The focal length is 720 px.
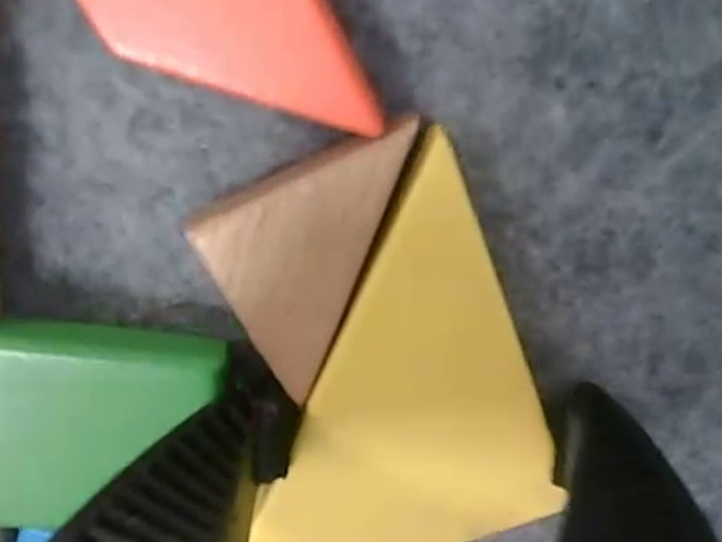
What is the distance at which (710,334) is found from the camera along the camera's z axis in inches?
4.29

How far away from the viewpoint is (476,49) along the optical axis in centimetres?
9.1

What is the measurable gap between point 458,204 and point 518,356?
0.03 meters

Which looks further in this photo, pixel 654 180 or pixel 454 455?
pixel 454 455

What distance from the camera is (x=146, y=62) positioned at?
0.09 metres

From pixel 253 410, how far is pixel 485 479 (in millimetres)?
41

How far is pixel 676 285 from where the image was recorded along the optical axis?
0.10m

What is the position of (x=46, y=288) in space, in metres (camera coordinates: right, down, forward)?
(-0.048, 0.003, 0.109)

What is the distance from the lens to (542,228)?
0.334 ft

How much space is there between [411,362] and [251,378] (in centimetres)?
2.6

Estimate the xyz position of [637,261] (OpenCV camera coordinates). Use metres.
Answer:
(0.039, -0.001, 0.104)

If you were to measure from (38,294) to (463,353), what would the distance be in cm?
6.6

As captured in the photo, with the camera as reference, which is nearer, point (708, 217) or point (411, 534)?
point (708, 217)

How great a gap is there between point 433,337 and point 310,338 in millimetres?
19

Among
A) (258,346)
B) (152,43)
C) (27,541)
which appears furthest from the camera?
(27,541)

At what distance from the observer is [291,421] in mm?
113

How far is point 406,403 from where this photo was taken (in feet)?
0.38

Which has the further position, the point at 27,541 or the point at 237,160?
the point at 27,541

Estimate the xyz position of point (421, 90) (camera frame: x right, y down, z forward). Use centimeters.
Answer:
(0.8, -2.3, 9.3)

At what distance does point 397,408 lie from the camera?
0.375 feet

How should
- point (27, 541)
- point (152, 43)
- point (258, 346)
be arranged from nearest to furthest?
point (152, 43) → point (258, 346) → point (27, 541)

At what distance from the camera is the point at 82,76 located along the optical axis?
94 mm

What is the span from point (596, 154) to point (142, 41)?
0.197 feet
